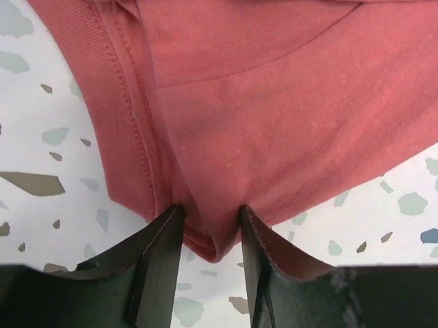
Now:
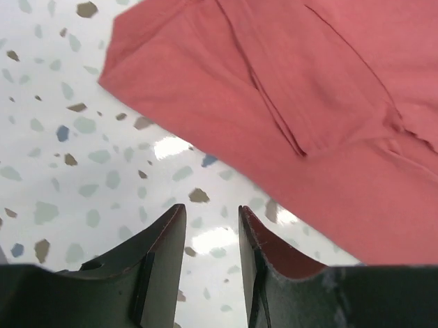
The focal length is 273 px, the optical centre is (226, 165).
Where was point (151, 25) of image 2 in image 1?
out of view
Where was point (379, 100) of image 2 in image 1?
out of view
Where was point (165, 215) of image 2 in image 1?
on the gripper
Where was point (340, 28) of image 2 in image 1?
out of view
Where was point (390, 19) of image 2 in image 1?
out of view
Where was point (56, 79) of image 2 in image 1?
out of view
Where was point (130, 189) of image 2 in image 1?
out of view
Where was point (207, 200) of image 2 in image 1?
out of view
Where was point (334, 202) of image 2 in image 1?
out of view
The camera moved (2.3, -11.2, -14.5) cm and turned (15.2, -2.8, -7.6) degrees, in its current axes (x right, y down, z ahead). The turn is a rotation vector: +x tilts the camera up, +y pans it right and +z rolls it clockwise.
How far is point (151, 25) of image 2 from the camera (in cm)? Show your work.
Same point in image 1: out of view, so can't triangulate
Depth by eye ≈ 24.9 cm
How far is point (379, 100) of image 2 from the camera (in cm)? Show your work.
Same point in image 1: out of view, so can't triangulate
Depth by eye ≈ 24.8 cm
